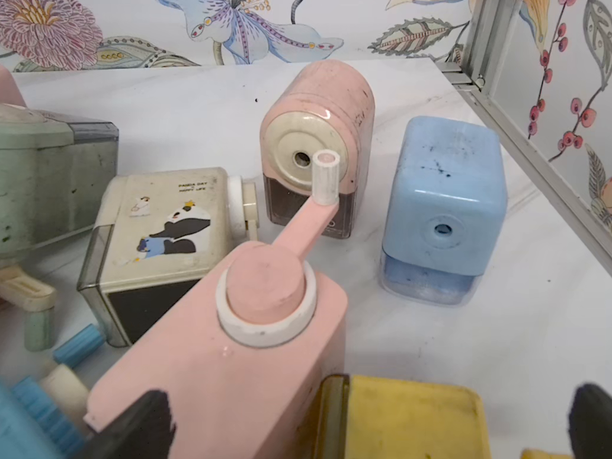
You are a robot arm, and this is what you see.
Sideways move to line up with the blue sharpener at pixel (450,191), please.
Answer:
Right: 3.6 centimeters
